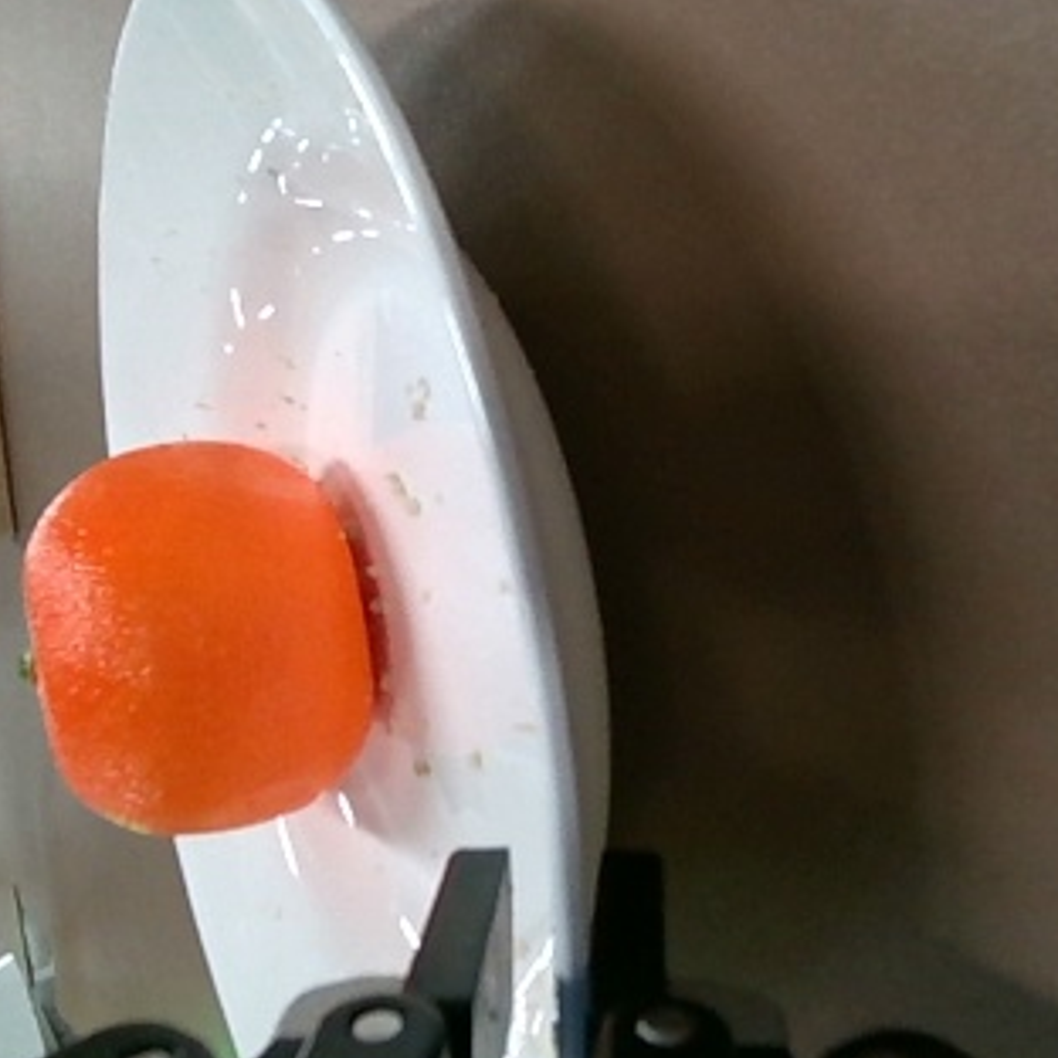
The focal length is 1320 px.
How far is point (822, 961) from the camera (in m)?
0.17
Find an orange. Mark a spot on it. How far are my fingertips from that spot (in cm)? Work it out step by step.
Where the fingertips would meet: pixel (556, 934), depth ≈ 16.4 cm
Orange: pixel (198, 635), depth ≈ 21.0 cm
Ahead = object depth - fingertip depth = 21.0 - 16.4 = 4.6 cm
Right of the fingertips ≈ -6.1 cm
Down from the fingertips ≈ -3.1 cm
Straight-line distance = √(ahead² + right² + down²) = √(4.6² + (-6.1)² + (-3.1)²) = 8.2 cm
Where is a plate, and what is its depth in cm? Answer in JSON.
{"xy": [225, 147], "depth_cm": 23.1}
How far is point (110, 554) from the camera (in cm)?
21.3
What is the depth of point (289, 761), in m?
0.22
